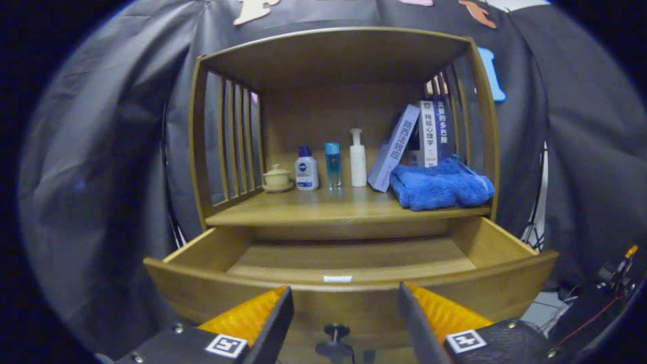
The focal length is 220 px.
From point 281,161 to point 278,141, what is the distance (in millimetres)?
68

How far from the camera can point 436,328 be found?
7.1cm

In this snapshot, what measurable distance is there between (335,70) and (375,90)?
131 millimetres

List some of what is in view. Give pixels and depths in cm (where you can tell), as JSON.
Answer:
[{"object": "blue towel", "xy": [440, 184], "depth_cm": 28.3}, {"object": "drawer knob", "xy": [334, 336]}, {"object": "small lidded cup", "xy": [277, 177], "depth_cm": 54.8}, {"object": "countertop", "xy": [341, 212]}, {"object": "cabinet", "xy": [341, 53], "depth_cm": 43.7}]

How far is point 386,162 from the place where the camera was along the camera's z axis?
434 mm

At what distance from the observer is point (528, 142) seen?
0.634 metres

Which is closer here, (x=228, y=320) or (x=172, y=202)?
(x=228, y=320)

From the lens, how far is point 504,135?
2.131 feet

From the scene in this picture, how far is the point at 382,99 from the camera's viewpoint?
22.20 inches

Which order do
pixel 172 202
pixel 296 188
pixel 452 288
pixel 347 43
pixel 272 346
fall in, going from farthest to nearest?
pixel 172 202 → pixel 296 188 → pixel 347 43 → pixel 452 288 → pixel 272 346

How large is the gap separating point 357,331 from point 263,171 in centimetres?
53.6

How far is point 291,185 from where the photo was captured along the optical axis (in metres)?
0.573

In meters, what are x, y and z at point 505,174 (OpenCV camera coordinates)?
(0.747, -0.066, 0.687)

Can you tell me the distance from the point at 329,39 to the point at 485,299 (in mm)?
544

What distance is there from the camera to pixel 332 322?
5.78 inches

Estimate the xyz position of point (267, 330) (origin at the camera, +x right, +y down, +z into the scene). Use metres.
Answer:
(-0.029, 0.078, 0.079)

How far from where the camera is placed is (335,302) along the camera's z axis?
145 mm

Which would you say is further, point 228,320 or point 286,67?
point 286,67
